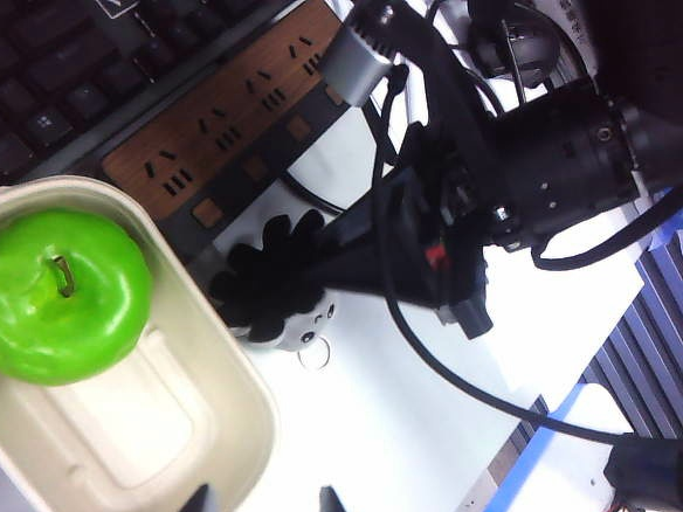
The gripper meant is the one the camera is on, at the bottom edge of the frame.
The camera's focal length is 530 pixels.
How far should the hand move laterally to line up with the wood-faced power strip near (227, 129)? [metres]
Left by 0.05 metres.
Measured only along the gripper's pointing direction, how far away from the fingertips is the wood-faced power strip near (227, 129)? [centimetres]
About 25 centimetres.
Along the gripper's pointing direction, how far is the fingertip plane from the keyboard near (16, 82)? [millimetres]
About 199 millimetres.
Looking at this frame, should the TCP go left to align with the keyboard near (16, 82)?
Yes.
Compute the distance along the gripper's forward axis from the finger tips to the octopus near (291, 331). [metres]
About 0.18 metres.
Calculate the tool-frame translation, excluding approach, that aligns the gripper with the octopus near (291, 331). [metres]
Left by 0.01 metres, down by 0.09 metres.
